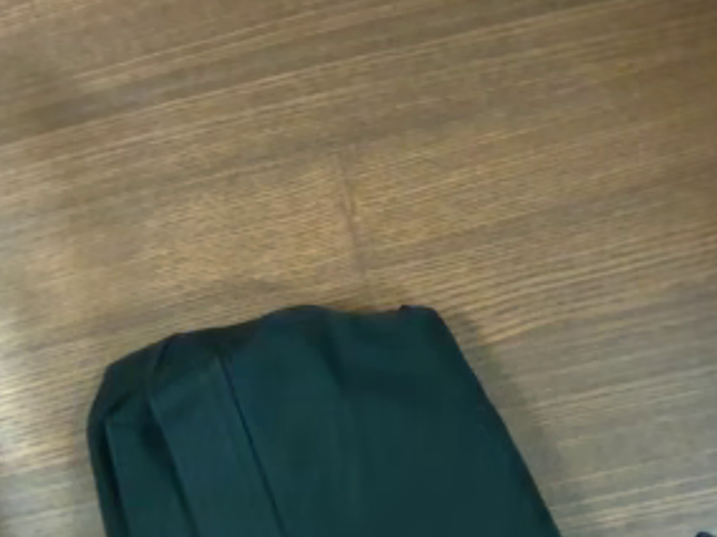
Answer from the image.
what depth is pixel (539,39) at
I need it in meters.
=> 0.387 meters from the camera.
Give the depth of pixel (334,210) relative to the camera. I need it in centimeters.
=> Estimated at 37.4 centimeters.
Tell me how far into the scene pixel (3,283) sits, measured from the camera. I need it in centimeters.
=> Approximately 36.7 centimeters.
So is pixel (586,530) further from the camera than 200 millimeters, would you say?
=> yes
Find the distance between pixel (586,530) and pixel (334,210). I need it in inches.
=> Close to 6.9 inches.
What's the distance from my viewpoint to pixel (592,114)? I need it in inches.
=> Estimated at 15.0 inches.
